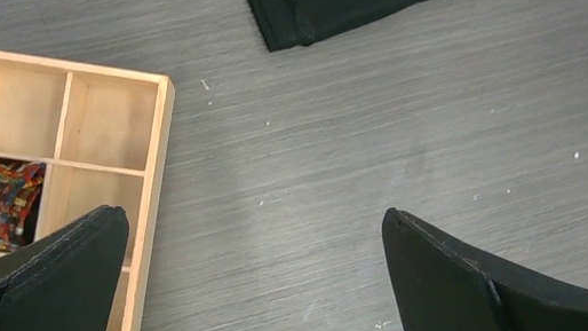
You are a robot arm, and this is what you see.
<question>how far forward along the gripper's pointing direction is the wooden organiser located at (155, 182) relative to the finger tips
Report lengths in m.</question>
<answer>0.138 m ahead.</answer>
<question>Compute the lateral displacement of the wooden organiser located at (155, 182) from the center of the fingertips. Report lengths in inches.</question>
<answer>Probably 3.3 in left.</answer>
